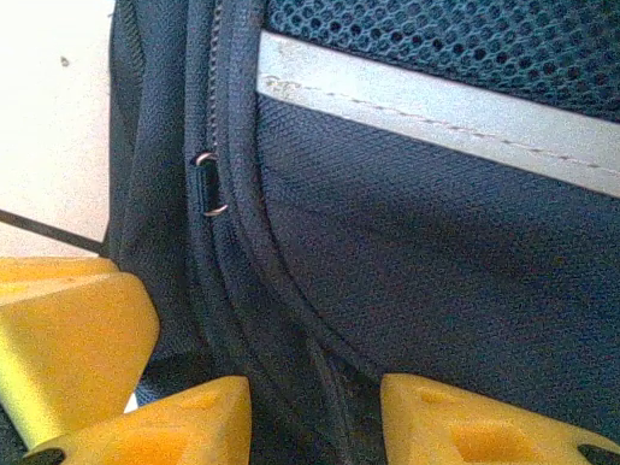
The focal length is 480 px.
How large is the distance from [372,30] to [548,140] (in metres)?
0.034

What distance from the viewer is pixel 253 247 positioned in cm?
10.3

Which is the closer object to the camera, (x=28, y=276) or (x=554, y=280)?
(x=554, y=280)

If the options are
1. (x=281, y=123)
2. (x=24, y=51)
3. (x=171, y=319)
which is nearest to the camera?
(x=281, y=123)

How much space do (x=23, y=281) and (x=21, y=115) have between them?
85 mm

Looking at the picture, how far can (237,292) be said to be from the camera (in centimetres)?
10.7

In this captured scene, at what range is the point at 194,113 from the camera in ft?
0.328

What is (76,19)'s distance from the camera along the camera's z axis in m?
0.156

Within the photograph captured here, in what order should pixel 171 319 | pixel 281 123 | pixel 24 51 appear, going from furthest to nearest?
pixel 24 51
pixel 171 319
pixel 281 123

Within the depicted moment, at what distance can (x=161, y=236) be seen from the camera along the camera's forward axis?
11.4 centimetres

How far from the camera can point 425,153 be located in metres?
0.082

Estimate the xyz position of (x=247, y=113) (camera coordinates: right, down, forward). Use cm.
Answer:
(-1.2, -2.3, 9.2)

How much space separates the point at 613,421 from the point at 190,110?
0.100 meters

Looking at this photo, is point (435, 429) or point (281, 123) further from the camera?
point (281, 123)

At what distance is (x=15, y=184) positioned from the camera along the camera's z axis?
0.520ft

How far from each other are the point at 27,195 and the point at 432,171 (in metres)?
0.139

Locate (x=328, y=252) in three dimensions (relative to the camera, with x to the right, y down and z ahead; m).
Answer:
(0.004, 0.004, 0.097)

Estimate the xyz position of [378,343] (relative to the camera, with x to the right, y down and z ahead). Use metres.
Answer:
(0.014, 0.023, 0.097)

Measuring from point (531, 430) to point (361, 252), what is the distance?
4.2 cm

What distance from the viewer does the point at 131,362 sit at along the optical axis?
9.3 cm

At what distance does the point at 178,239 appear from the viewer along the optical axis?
116mm

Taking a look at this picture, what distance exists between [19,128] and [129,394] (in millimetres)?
114

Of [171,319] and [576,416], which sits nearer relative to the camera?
[576,416]
